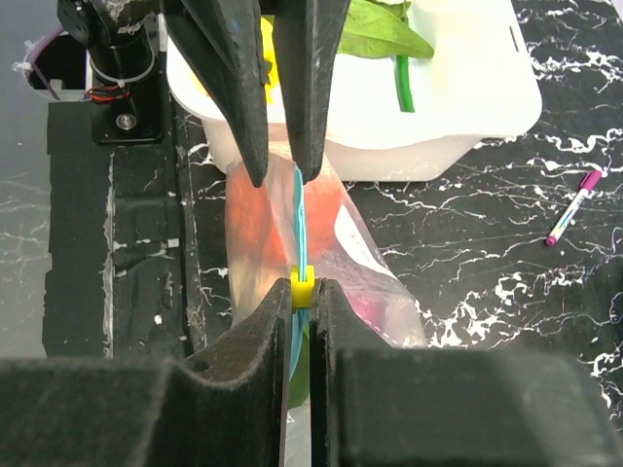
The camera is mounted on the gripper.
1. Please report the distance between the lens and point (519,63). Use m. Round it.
0.38 metres
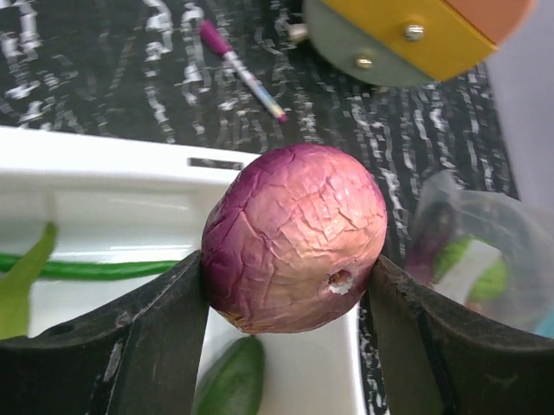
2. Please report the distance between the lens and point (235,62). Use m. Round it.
0.43 metres
